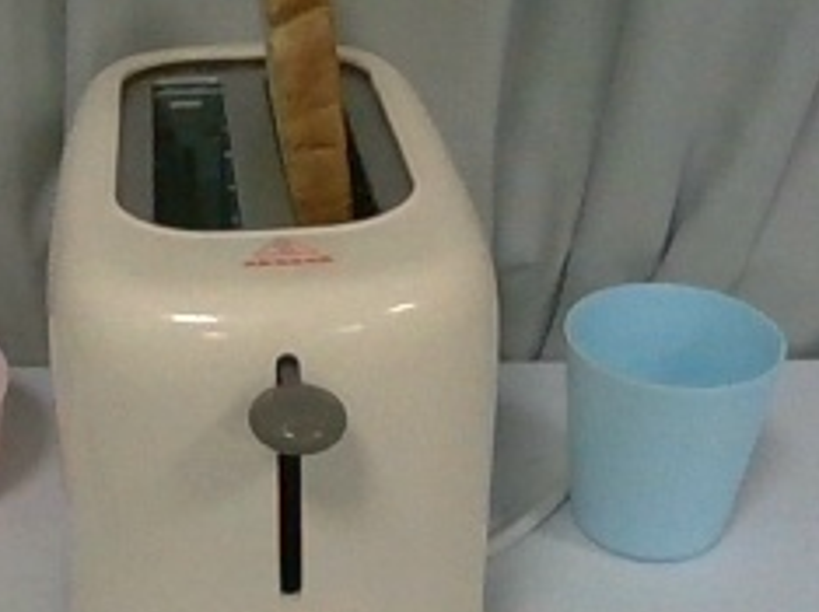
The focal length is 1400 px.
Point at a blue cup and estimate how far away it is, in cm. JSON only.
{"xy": [712, 347], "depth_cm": 49.8}
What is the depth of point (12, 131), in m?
0.535
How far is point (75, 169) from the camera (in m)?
0.423
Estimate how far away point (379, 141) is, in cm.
43.6
